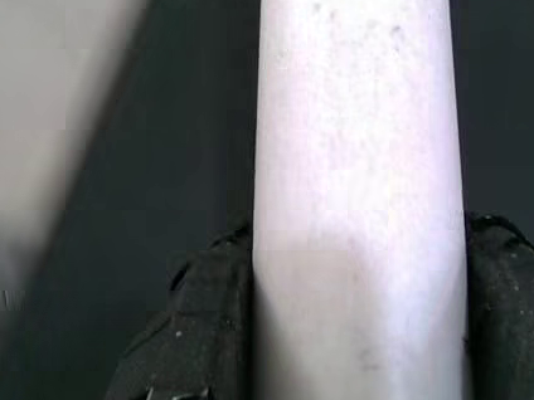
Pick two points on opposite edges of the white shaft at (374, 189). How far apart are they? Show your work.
True span ≈ 3.1 cm
Edges: (256, 189), (460, 189)
Apparent span = 460 - 256 = 204 px
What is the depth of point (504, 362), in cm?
6.6
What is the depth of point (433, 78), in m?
0.078
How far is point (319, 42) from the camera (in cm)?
7.8
